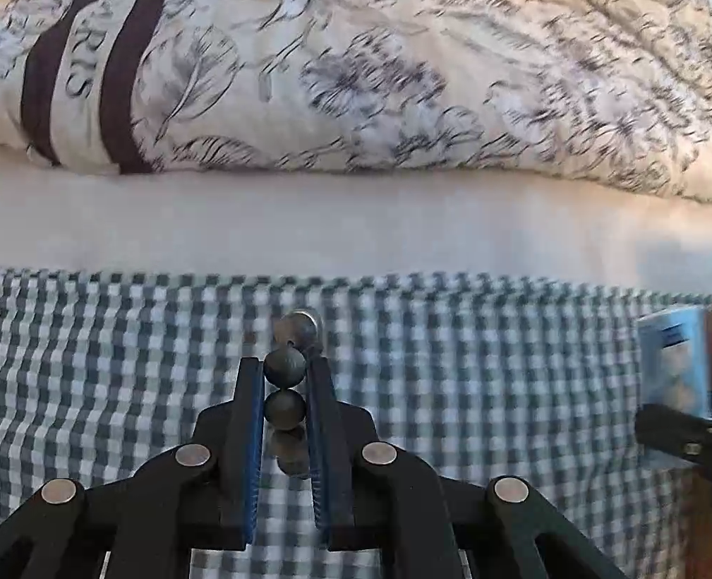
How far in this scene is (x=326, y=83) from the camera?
319 millimetres

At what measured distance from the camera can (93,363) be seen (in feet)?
0.85

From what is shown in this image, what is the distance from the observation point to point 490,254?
343 mm

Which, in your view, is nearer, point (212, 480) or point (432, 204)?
point (212, 480)

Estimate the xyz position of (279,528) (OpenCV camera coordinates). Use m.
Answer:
(-0.041, 0.149, 0.238)

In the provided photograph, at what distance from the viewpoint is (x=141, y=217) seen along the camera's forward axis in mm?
321

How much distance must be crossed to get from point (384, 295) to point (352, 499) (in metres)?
0.24

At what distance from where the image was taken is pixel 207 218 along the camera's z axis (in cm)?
32.8

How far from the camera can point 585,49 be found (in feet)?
1.21

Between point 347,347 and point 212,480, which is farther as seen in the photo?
point 347,347

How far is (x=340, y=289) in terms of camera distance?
30.9 centimetres

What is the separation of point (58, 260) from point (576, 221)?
1.511ft

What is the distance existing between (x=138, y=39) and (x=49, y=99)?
3.89 inches

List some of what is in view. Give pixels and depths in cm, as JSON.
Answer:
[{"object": "green-and-white checked cloth", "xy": [51, 400], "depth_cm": 24.3}]

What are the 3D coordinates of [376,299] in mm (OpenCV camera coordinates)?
(15, 7, 310)

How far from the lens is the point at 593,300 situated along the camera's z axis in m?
0.33

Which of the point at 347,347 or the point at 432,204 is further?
the point at 432,204

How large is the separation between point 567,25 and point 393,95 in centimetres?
27.0
